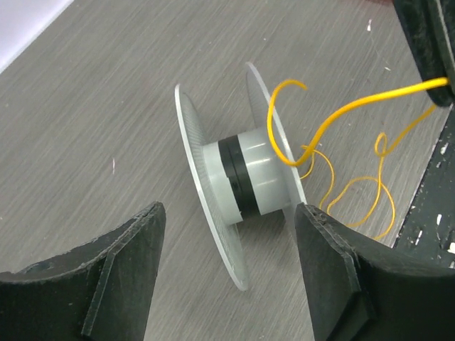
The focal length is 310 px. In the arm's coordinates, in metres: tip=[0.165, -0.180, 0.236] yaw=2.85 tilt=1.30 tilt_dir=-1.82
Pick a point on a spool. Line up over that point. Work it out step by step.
Spool: at (249, 186)
Spot straight below the gripper: (266, 268)
Gap right in the picture ≈ -0.003 m
Gap up in the picture ≈ 0.051 m
Picture right, in the arm's axes = (cos(yaw), sin(yaw)) = (cos(2.85), sin(2.85)) = (-0.958, 0.287)
Picture up, in the arm's axes = (-sin(yaw), cos(yaw)) = (-0.287, -0.958)
Move = gap right × picture right + gap up × picture up = -0.003 × (-0.958, 0.287) + 0.051 × (-0.287, -0.958) = (-0.012, -0.050) m
Target = tip + move = (0.165, -0.180) + (-0.012, -0.050) = (0.153, -0.230) m
Length of the move = √((-0.012)² + (-0.050)²) = 0.051 m
Lined up before the move (within 0.02 m)? 0.051 ≥ 0.02, so no
